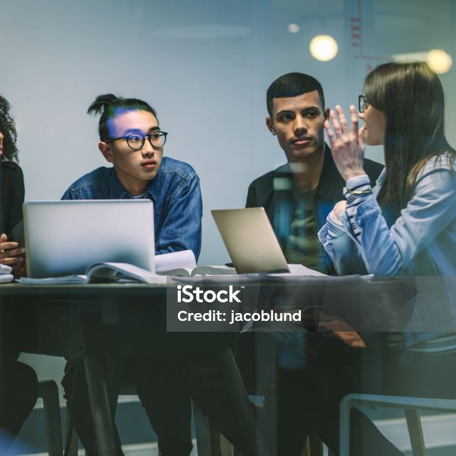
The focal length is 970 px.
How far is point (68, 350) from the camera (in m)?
2.172
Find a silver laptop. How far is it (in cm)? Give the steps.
Location: (87, 236)
Edge pixels: (26, 240), (153, 230)
Span in the image = sqrt((153 - 26)^2 + (240 - 230)^2) = 127 px
True span: about 27.9 cm
Depth = focal length * true span / span in the image = 970 * 27.9 / 127 = 213.1 cm
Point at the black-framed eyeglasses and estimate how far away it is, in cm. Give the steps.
Location: (141, 140)
Edge pixels: (105, 141), (165, 139)
Span in the image = sqrt((165 - 105)^2 + (141 - 139)^2) = 60 px
True span: about 16.8 cm
Depth = focal length * true span / span in the image = 970 * 16.8 / 60 = 271.6 cm
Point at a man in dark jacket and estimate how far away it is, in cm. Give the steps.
Location: (302, 171)
Edge pixels: (296, 73), (305, 265)
Span in the image = sqrt((305 - 296)^2 + (265 - 73)^2) = 192 px
True span: about 52.5 cm
Depth = focal length * true span / span in the image = 970 * 52.5 / 192 = 265.2 cm
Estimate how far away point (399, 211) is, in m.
2.458
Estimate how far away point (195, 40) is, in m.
2.634
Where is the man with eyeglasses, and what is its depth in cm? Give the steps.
Location: (144, 173)
Edge pixels: (94, 101), (198, 256)
Span in the image = sqrt((198 - 94)^2 + (256 - 101)^2) = 187 px
True span: about 50.7 cm
Depth = focal length * true span / span in the image = 970 * 50.7 / 187 = 263.0 cm
